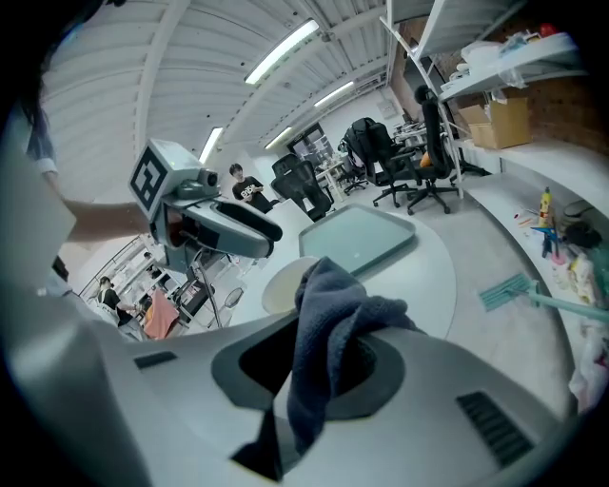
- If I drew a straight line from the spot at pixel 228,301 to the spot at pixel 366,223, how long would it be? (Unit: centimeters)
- Around 145.4 centimeters
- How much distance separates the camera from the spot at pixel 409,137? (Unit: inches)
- Around 90.6 inches
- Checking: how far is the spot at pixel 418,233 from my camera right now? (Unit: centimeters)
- Around 22.2 centimeters
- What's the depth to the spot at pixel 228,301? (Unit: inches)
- Around 49.5 inches
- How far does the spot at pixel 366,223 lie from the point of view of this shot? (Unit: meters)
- Around 0.362 meters
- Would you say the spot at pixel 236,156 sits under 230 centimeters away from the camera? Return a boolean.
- False
